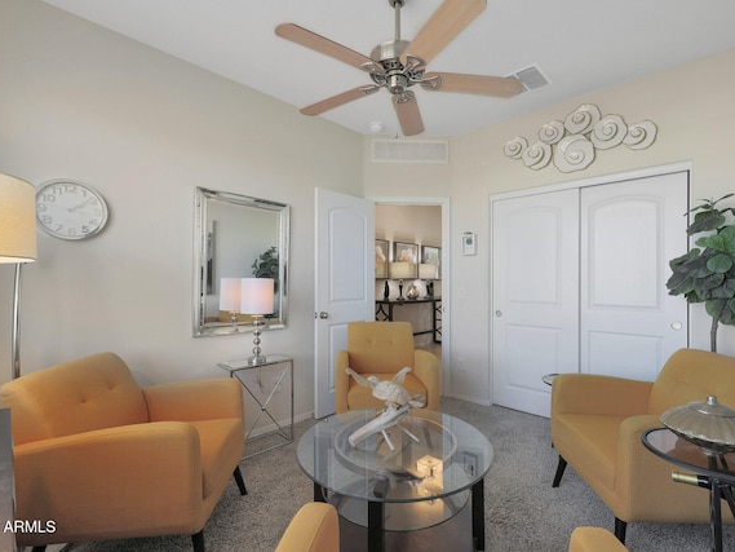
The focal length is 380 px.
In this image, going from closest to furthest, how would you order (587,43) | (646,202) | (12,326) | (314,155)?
1. (12,326)
2. (587,43)
3. (646,202)
4. (314,155)

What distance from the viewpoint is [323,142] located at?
11.7ft

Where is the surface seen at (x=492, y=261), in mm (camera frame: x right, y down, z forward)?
(1231, -140, 3670)

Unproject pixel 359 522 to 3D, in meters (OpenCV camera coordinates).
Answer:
(-0.03, 1.14, 1.75)

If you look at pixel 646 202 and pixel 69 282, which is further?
pixel 646 202

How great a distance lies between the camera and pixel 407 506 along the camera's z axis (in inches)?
72.0

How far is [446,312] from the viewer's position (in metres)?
3.94

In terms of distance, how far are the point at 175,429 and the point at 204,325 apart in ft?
4.39

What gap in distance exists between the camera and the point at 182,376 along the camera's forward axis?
2638mm

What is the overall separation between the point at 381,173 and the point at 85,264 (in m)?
2.63

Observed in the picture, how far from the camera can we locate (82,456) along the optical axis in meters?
1.43

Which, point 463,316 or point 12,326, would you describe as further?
point 463,316

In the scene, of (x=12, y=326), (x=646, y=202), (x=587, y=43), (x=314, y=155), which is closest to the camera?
(x=12, y=326)

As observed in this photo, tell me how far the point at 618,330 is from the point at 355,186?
8.69 feet

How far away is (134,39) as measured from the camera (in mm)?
2443

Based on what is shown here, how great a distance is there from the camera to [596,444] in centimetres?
180

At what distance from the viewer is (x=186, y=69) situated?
8.82 ft

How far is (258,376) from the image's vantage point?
3.04 meters

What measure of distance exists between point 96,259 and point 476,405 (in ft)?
10.9

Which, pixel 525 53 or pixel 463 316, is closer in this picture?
pixel 525 53

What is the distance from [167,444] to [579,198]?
3.34 m

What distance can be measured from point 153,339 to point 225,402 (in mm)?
745

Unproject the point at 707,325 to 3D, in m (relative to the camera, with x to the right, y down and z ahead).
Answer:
(2.34, 0.34, 2.54)
